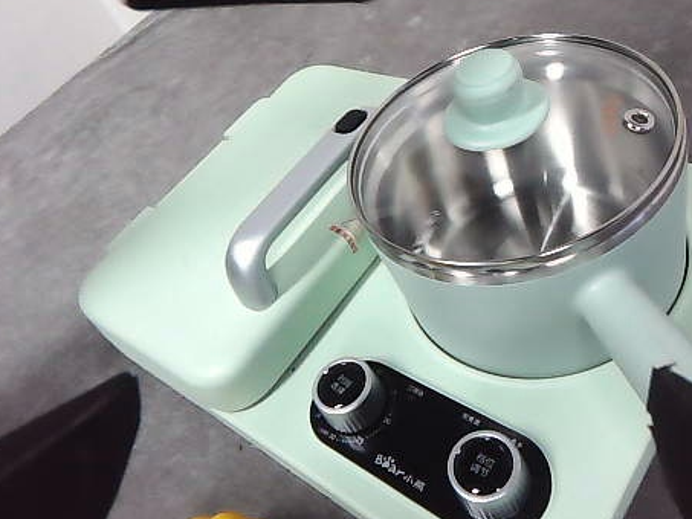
**Question:** Along the viewing direction, how far away is pixel column 549, row 458?
[a] 30.8 cm [b] 51.0 cm [c] 11.2 cm [d] 18.6 cm
**Answer:** [a] 30.8 cm

**Question:** Along the viewing direction, how far away is pixel column 368, row 486?
[a] 33.3 cm [b] 53.3 cm
**Answer:** [a] 33.3 cm

**Question:** Along the viewing direction, how far away is pixel column 532, row 513?
[a] 29.4 cm [b] 49.5 cm [c] 17.5 cm [d] 83.1 cm
**Answer:** [a] 29.4 cm

**Question:** Along the viewing direction, how far away is pixel column 199, row 455?
[a] 69.4 cm [b] 45.3 cm [c] 106.3 cm [d] 162.9 cm
**Answer:** [b] 45.3 cm

**Question:** Along the viewing direction, how far away is pixel column 536, row 325?
[a] 60.0 cm [b] 29.7 cm
**Answer:** [b] 29.7 cm

**Question:** Along the viewing direction, how far away is pixel column 170, row 365?
[a] 39.3 cm [b] 55.5 cm
**Answer:** [a] 39.3 cm

**Question:** How far off is pixel column 200, row 255 from whoever took this picture?
[a] 27.8 cm [b] 43.1 cm [c] 103.5 cm [d] 66.8 cm
**Answer:** [b] 43.1 cm

